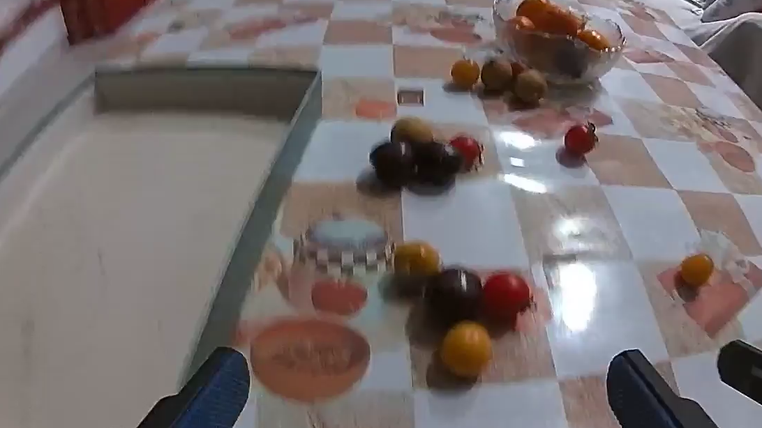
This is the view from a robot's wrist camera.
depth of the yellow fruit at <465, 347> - 165 mm
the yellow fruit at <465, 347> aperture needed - 20 mm
